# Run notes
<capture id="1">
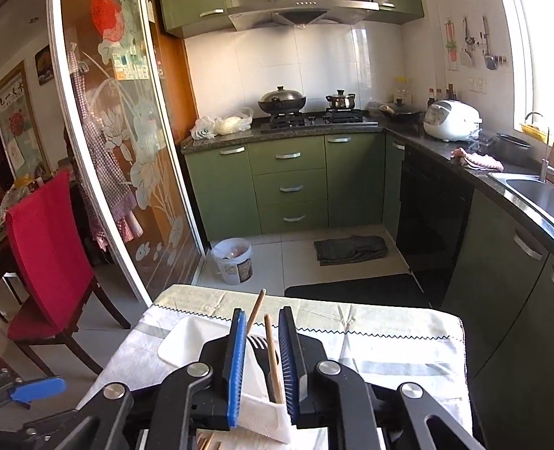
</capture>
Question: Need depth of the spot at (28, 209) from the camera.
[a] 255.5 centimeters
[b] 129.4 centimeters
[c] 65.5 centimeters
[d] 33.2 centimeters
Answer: [c] 65.5 centimeters

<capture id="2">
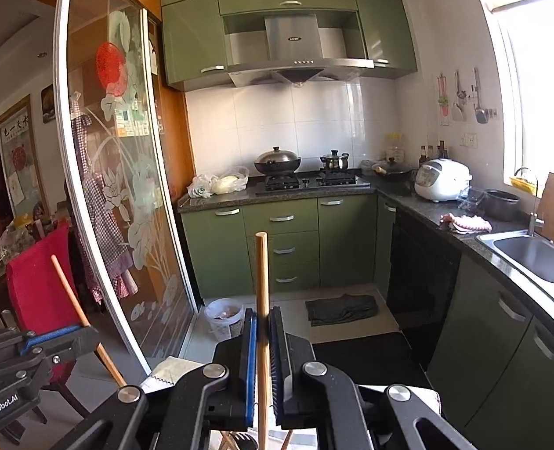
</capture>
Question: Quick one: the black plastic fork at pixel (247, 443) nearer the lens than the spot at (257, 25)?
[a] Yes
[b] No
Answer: [a] Yes

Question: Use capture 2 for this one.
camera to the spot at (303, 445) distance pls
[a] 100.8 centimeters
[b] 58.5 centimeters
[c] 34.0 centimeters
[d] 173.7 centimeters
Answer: [c] 34.0 centimeters

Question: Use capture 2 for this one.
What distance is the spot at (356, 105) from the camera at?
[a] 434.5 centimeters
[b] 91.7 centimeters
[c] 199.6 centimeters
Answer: [c] 199.6 centimeters

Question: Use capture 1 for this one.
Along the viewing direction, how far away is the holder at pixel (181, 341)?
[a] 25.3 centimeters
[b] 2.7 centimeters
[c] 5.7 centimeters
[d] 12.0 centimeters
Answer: [a] 25.3 centimeters

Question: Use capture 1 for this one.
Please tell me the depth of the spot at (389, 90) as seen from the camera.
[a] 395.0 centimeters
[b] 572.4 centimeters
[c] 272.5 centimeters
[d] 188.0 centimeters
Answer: [d] 188.0 centimeters

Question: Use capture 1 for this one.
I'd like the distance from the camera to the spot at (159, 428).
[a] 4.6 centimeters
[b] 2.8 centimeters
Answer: [a] 4.6 centimeters

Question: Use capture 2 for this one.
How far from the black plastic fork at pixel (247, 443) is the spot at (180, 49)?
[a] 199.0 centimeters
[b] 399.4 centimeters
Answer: [a] 199.0 centimeters

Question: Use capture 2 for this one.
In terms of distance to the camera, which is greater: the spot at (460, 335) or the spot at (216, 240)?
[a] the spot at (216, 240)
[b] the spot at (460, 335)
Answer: [a] the spot at (216, 240)

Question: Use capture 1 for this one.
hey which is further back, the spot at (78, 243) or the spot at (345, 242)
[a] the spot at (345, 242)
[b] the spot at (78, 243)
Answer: [a] the spot at (345, 242)

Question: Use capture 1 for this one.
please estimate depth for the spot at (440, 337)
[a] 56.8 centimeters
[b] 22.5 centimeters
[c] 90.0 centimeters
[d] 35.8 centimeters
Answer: [d] 35.8 centimeters

